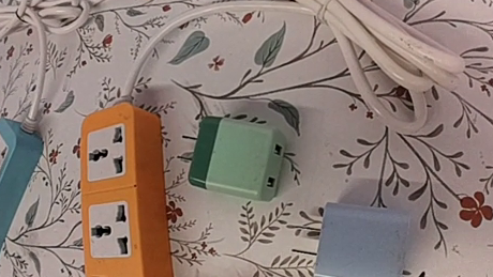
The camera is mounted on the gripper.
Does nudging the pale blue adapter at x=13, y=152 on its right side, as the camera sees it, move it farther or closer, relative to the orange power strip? Farther.
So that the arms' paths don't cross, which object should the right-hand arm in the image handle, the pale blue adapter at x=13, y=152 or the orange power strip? The orange power strip.
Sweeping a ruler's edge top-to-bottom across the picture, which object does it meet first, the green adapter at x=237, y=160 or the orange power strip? The green adapter.
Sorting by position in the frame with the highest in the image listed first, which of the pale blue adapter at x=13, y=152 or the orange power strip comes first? The pale blue adapter.
